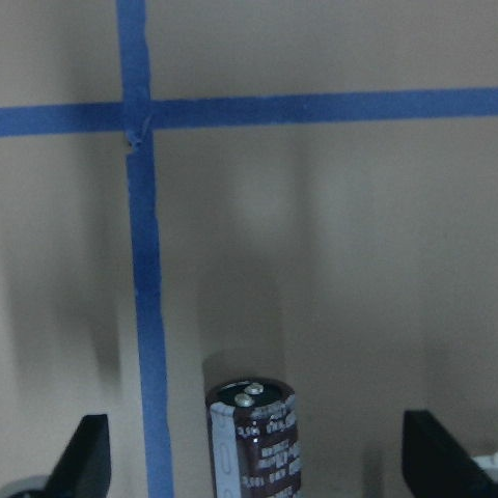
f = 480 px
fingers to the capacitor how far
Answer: Estimated at 12 mm.
